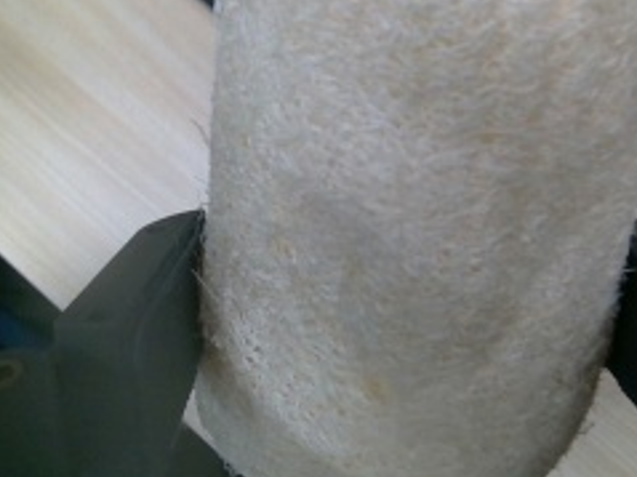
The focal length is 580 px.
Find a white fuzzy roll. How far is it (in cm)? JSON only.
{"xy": [446, 30], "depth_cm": 5.8}
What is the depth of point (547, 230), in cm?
6.8
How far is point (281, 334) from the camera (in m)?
0.08
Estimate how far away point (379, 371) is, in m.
0.07
